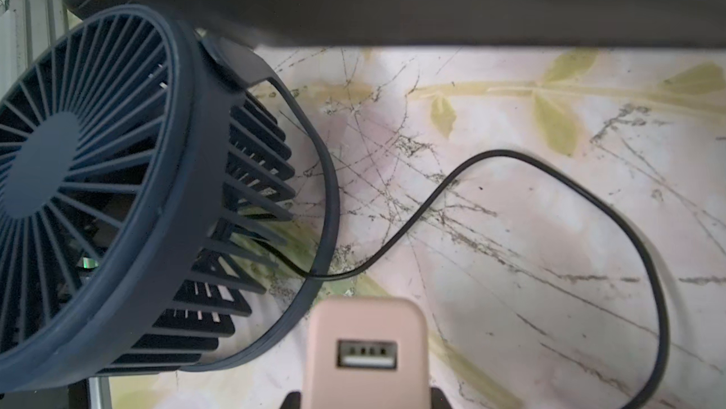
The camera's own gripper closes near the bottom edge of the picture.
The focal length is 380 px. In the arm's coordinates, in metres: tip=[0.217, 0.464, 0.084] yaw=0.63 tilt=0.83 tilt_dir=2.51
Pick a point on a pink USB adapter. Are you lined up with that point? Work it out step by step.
Pink USB adapter: pixel (365, 324)
Spot straight below the gripper: (360, 406)
Gap right in the image ≈ 0.008 m
Gap up in the image ≈ 0.019 m
Image right, in the arm's axes = (cos(yaw), sin(yaw)) = (cos(0.63), sin(0.63)) = (0.808, 0.589)
Image up, in the arm's axes = (-sin(yaw), cos(yaw)) = (-0.589, 0.808)
Move = gap right * image right + gap up * image up = 0.008 * (0.808, 0.589) + 0.019 * (-0.589, 0.808) = (-0.005, 0.020) m
New position = tip + move = (0.217, 0.464) + (-0.005, 0.020) = (0.212, 0.484) m
Length of the move = sqrt((-0.005)^2 + 0.020^2) = 0.021 m
Lined up (within 0.02 m)? 0.021 >= 0.02, so no
